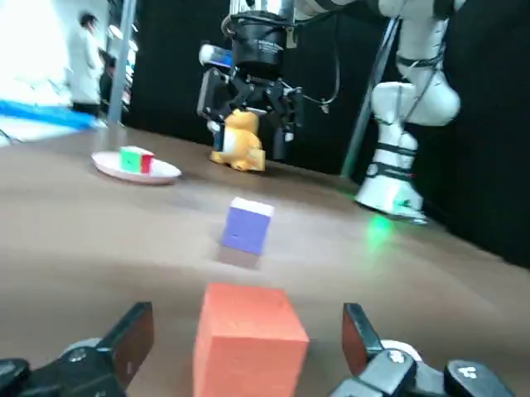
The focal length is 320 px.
the orange foam square block @ (x=252, y=341) vertical displacement from gripper boresight, wrist camera: Down by 3.5 cm.
the orange foam square block @ (x=252, y=341) depth from viewpoint: 19.0 cm.
tool tip to the purple block @ (x=249, y=217): 29.6 cm.
